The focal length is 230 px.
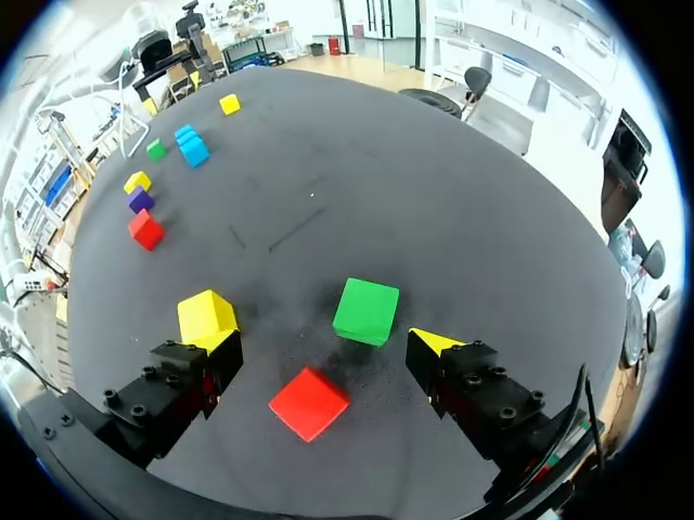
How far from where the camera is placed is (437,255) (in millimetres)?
158

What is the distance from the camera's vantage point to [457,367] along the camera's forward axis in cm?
6.1

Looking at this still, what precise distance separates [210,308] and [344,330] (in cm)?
8.2

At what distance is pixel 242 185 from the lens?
22.1 cm

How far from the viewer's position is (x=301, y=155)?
0.770 ft

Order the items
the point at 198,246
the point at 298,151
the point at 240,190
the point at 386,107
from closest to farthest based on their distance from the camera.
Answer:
1. the point at 198,246
2. the point at 240,190
3. the point at 298,151
4. the point at 386,107

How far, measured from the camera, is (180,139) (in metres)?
0.265

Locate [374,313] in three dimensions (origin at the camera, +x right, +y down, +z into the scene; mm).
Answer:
(22, 32, 114)

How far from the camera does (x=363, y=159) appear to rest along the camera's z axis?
0.723 ft

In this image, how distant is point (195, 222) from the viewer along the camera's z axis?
0.203 meters

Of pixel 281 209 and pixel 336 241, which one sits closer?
pixel 336 241

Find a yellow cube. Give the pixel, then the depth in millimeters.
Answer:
(207, 314), 122 millimeters

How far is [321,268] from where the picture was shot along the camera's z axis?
163 millimetres

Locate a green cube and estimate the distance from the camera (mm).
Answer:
[368, 310], 115 mm

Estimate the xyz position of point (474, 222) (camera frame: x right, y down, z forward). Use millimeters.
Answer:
(122, -25, 169)

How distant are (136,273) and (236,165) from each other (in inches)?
6.81

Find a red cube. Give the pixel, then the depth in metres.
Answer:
(309, 404), 0.093 metres

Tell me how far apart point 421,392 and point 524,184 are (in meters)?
0.247

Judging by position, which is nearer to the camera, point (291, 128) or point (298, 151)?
point (298, 151)

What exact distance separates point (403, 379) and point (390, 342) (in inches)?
1.00
